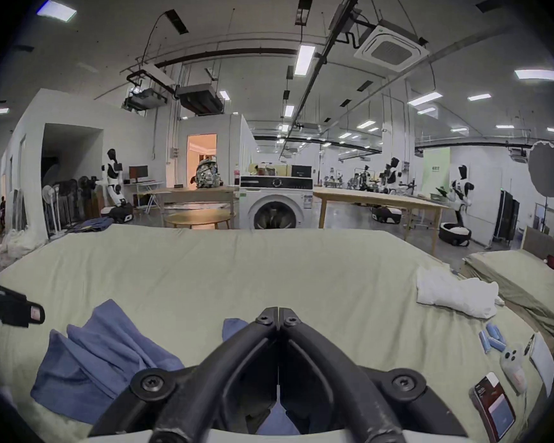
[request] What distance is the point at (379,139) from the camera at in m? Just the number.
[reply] 6.86
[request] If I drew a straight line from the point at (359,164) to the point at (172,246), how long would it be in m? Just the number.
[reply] 7.94
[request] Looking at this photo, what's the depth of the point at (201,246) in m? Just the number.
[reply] 0.67
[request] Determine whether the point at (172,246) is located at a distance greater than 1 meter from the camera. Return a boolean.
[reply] false
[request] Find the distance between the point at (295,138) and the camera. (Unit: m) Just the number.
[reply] 7.49
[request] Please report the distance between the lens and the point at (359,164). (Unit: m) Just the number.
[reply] 7.03
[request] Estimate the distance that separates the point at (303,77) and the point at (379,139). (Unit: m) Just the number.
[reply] 4.22
